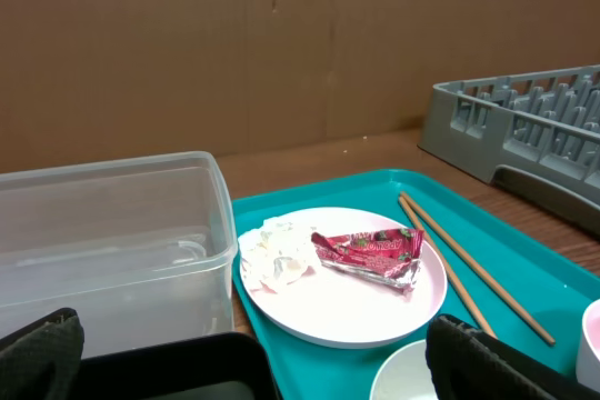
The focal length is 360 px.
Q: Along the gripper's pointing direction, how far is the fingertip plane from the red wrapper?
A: Around 201 millimetres.
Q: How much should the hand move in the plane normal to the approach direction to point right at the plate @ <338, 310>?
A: 70 millimetres right, 147 millimetres down.
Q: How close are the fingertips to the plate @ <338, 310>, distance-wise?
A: Around 231 millimetres.
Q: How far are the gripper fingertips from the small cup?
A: Around 258 millimetres.
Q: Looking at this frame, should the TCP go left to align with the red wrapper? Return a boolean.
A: False
